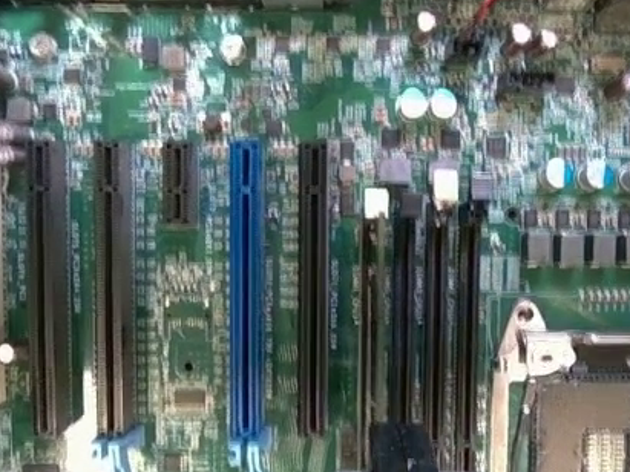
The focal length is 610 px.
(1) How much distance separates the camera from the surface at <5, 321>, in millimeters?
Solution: 193 mm.
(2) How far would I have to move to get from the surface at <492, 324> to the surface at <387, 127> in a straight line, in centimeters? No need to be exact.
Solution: 7 cm.
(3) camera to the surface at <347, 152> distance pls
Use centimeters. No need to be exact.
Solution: 19 cm.
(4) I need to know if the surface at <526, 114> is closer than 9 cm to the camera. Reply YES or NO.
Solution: NO.
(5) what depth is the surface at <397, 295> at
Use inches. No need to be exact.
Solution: 7 in.
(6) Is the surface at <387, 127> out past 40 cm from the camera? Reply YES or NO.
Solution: NO.
